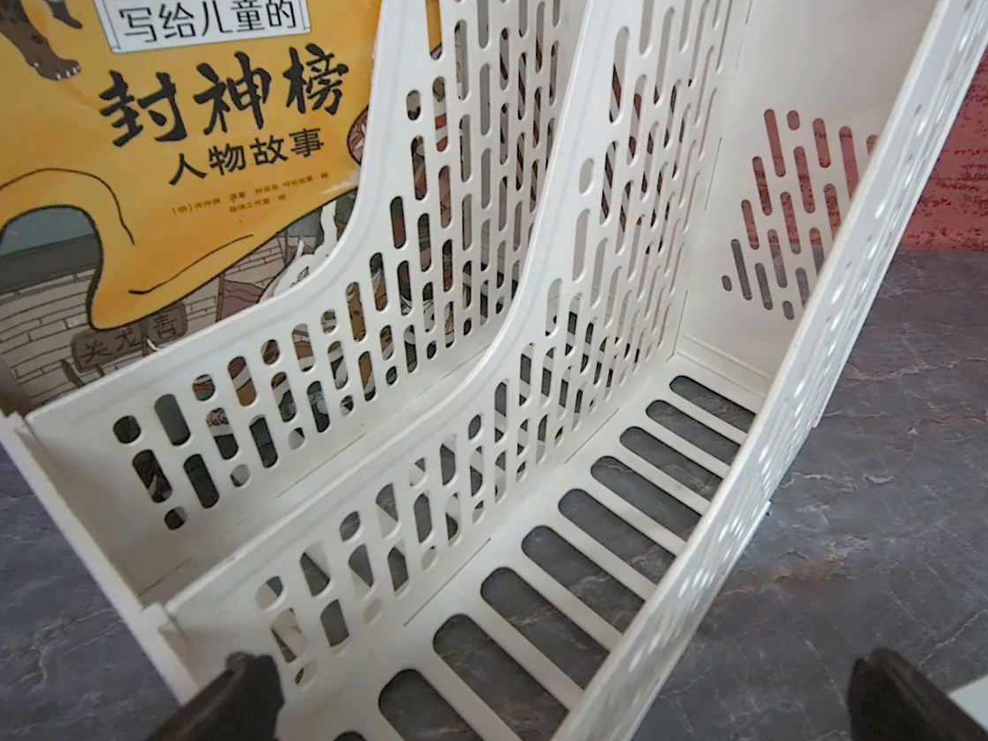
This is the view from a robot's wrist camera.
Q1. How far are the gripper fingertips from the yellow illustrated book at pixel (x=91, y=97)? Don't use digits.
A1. Nineteen centimetres.

